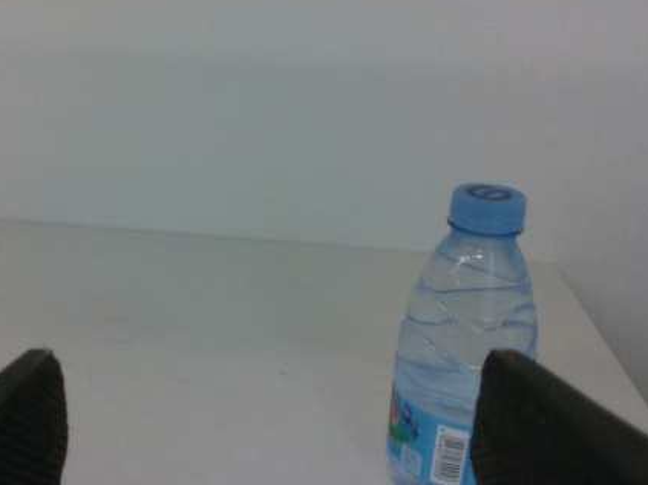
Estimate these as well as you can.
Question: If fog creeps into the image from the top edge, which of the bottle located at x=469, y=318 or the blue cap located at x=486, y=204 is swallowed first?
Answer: The blue cap

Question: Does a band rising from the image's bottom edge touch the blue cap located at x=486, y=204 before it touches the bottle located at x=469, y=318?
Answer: No

